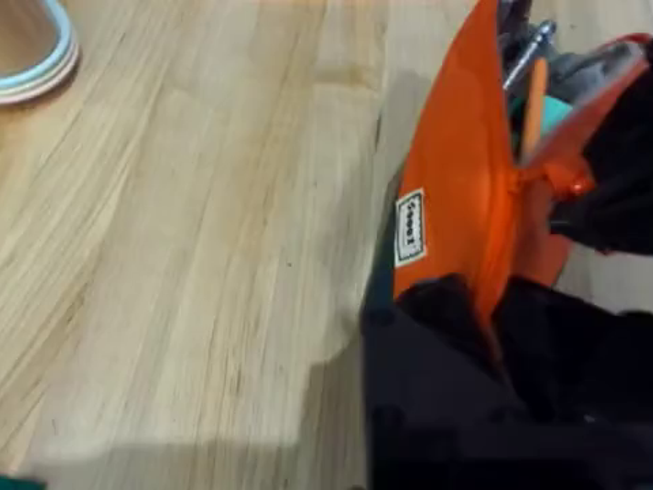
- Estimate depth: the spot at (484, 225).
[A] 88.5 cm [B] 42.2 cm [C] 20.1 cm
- C
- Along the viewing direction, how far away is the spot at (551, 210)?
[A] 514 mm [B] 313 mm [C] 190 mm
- C
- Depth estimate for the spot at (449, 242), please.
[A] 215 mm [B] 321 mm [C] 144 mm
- A
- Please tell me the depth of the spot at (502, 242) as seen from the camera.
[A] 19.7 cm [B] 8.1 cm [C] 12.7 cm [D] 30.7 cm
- A
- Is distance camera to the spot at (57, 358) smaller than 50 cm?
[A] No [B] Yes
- B
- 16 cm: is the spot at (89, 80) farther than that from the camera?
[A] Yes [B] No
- A
